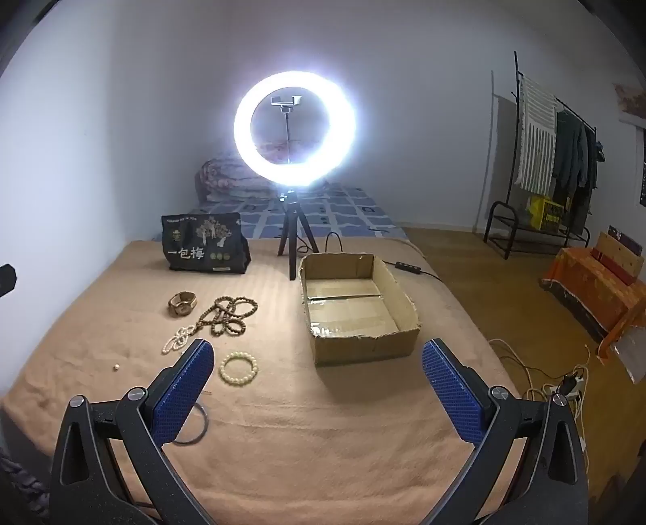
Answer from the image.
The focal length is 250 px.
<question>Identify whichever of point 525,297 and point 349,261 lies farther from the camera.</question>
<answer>I think point 525,297.</answer>
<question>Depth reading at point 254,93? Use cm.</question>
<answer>Somewhere near 43.2 centimeters.</answer>
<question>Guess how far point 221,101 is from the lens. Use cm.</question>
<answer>Maybe 134.5 centimeters.</answer>
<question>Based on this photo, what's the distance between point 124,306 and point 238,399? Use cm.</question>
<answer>Roughly 37.2 centimeters in a straight line.</answer>
